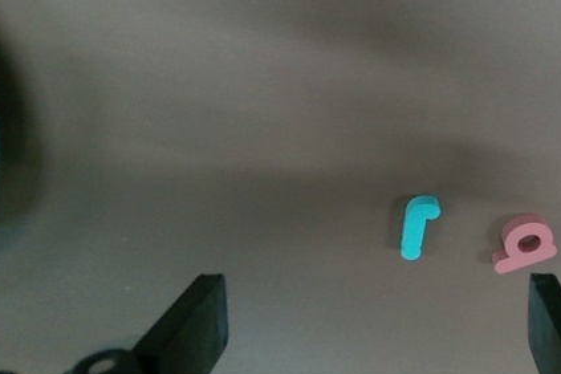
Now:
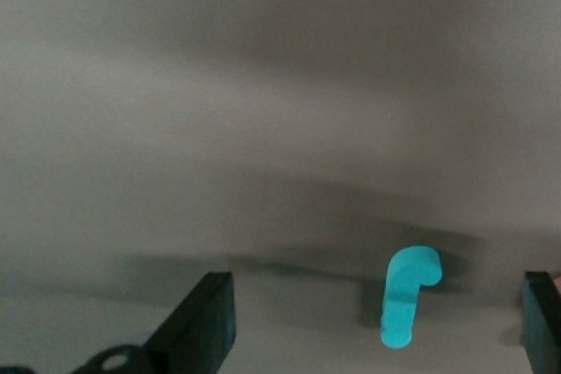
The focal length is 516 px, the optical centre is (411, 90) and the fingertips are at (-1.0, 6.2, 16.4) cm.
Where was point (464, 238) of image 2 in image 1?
[454, 185]
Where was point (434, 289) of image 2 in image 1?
[435, 221]
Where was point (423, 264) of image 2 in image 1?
[428, 207]
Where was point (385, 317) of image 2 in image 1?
[403, 241]
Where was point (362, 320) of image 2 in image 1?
[388, 243]
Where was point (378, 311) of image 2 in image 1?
[399, 237]
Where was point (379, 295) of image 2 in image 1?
[400, 226]
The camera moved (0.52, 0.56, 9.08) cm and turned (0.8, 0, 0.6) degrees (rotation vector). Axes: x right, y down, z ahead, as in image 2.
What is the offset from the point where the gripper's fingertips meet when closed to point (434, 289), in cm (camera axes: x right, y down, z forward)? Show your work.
Same point in image 1: (435, 221)
Lens distortion: small
Corrected for the turn = (435, 221) rotated by (-0.8, 0, -0.6) degrees = (437, 228)
Parallax in y = 228 - 289 = -61 px
Pixels from centre = 228 - 90 = 138 px
Depth = (focal length * move down - pixels from centre * move ahead) / parallax = (516 * 0.56 - 138 * 9.08) / (-61) = (288.96 - 1253.04) / (-61) = -964.08 / (-61) = 15.8 cm
Right of the camera = (x - centre x) * depth / focal length = (434 - 411) * 15.8 / 516 = 0.7 cm
Down from the camera = (y - centre y) * depth / focal length = (289 - 90) * 15.8 / 516 = 6.1 cm
From the fingertips = (right, down, depth) - fingertips = (0.7, 6.1, 15.8) - (-1.0, 6.2, 16.4) = (1.7, -0.1, -0.6) cm
If I closed now, would that point be between the fingertips? yes
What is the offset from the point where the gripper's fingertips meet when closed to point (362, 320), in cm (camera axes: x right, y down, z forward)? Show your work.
Same point in image 1: (388, 243)
Lens distortion: small
Corrected for the turn = (388, 243) rotated by (-0.8, 0, -0.6) degrees = (390, 251)
Parallax in y = 251 - 320 = -69 px
Pixels from centre = 251 - 90 = 161 px
Depth = (focal length * move down - pixels from centre * move ahead) / parallax = (516 * 0.56 - 161 * 9.08) / (-69) = (288.96 - 1461.88) / (-69) = -1172.92 / (-69) = 17.0 cm
Right of the camera = (x - centre x) * depth / focal length = (362 - 411) * 17.0 / 516 = -1.6 cm
Down from the camera = (y - centre y) * depth / focal length = (320 - 90) * 17.0 / 516 = 7.6 cm
From the fingertips = (right, down, depth) - fingertips = (-1.6, 7.6, 17.0) - (-1.0, 6.2, 16.4) = (-0.6, 1.4, 0.6) cm
If I closed now, would that point be between the fingertips? maybe
